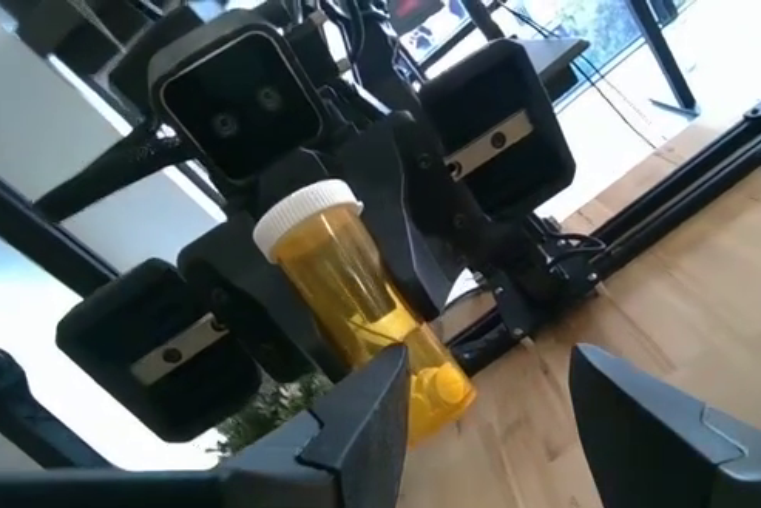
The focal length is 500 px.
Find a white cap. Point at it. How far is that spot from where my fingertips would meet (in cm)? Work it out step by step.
Where the fingertips would meet: pixel (498, 363), depth: about 10.9 cm
White cap: pixel (328, 193), depth: about 11.4 cm
Ahead = object depth - fingertip depth = 11.4 - 10.9 = 0.5 cm
Right of the fingertips: about -3.8 cm
Down from the fingertips: about -3.8 cm
Straight-line distance = sqrt(ahead^2 + right^2 + down^2) = sqrt(0.5^2 + (-3.8)^2 + (-3.8)^2) = 5.4 cm
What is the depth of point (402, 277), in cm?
11.6
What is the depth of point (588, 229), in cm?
68.4
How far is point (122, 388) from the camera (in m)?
0.16
